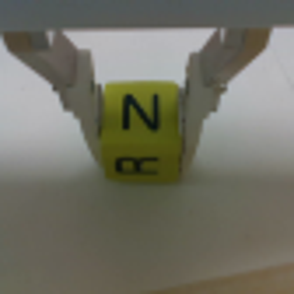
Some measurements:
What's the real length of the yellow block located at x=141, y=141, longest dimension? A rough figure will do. 2 inches
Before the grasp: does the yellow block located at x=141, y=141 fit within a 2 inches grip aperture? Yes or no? yes
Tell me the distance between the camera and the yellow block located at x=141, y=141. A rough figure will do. 6 inches
